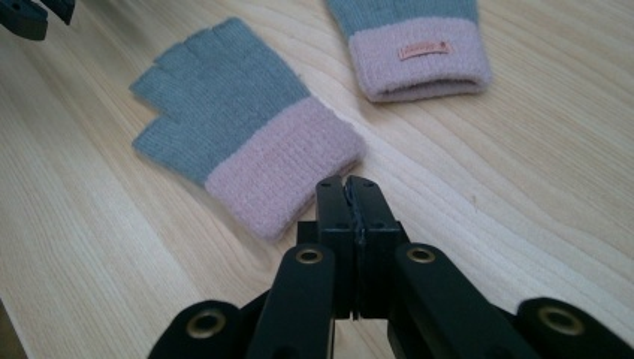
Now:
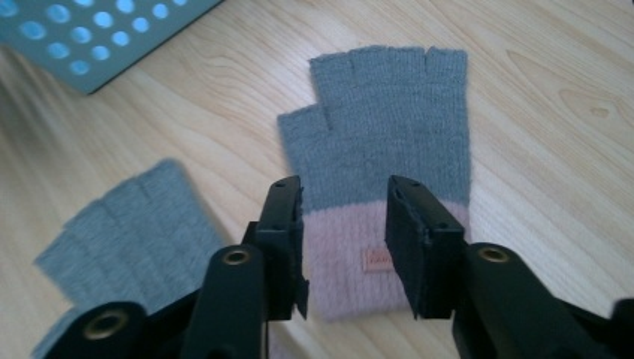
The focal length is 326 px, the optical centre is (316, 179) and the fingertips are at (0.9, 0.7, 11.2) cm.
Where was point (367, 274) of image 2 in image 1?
[403, 61]
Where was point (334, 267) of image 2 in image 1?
[377, 57]
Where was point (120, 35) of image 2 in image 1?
out of view
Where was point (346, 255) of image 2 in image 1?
[386, 52]
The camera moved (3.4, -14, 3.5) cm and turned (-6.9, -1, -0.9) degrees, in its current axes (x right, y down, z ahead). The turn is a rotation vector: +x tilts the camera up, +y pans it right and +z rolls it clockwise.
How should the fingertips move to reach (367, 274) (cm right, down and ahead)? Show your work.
In image 1: (403, 61)
Lens distortion: small
With the camera's turn undone = (403, 61) rotated by (6.9, 1, 0.9) degrees = (416, 15)
Shift in y = 15 − 274 = -259 px
Pixels from centre = 15 − 179 = -164 px
Depth = (focal length × move down − pixels from centre × move ahead) / shift = (326 × (-14) − (-164) × 3.5) / (-259) = (-4564 − (-574)) / (-259) = -3990 / (-259) = 15.4 cm
Right of the camera = (x − centre x) × depth / focal length = (367 − 316) × 15.4 / 326 = 2.4 cm
Down from the camera = (y − centre y) × depth / focal length = (274 − 179) × 15.4 / 326 = 4.5 cm
From the fingertips = (right, down, depth) − fingertips = (2.4, 4.5, 15.4) − (0.9, 0.7, 11.2) = (1.5, 3.8, 4.2) cm
Between the fingers? no
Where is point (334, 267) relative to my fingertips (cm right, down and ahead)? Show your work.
In image 1: (377, 57)
Lens distortion: small
With the camera's turn undone = (377, 57) rotated by (6.9, 1, 0.9) degrees = (389, 10)
Shift in y = 10 − 267 = -257 px
Pixels from centre = 10 − 179 = -169 px
Depth = (focal length × move down − pixels from centre × move ahead) / shift = (326 × (-14) − (-169) × 3.5) / (-257) = (-4564 − (-591.5)) / (-257) = -3972.5 / (-257) = 15.5 cm
Right of the camera = (x − centre x) × depth / focal length = (334 − 316) × 15.5 / 326 = 0.9 cm
Down from the camera = (y − centre y) × depth / focal length = (267 − 179) × 15.5 / 326 = 4.2 cm
From the fingertips = (right, down, depth) − fingertips = (0.9, 4.2, 15.5) − (0.9, 0.7, 11.2) = (0.0, 3.5, 4.3) cm
Between the fingers? no
